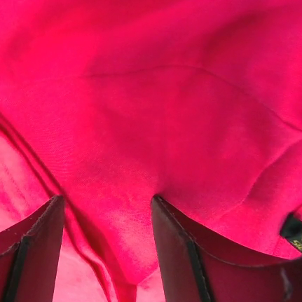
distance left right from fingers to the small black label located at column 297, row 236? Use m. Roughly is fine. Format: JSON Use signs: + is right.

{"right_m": 0.10}

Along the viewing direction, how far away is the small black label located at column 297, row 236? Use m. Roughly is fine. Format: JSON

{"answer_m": 0.14}

